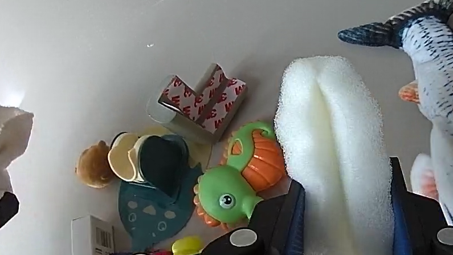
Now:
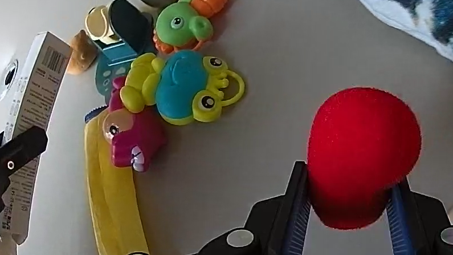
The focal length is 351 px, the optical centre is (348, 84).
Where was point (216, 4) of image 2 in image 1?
[272, 178]
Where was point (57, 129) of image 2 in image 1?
[73, 241]
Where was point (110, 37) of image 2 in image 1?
[139, 182]
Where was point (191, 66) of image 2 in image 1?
out of view
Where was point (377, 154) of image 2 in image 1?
out of view
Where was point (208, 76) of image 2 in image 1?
out of view
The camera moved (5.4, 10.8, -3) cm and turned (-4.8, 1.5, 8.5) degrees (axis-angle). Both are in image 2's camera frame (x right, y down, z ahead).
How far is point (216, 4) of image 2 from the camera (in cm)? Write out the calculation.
Match in image 1: (272, 178)
Lens distortion: too large to triangulate
Depth ≈ 24.5 cm
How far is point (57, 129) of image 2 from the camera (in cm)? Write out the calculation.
Match in image 1: (73, 241)
Lens distortion: too large to triangulate
Depth ≈ 24.1 cm
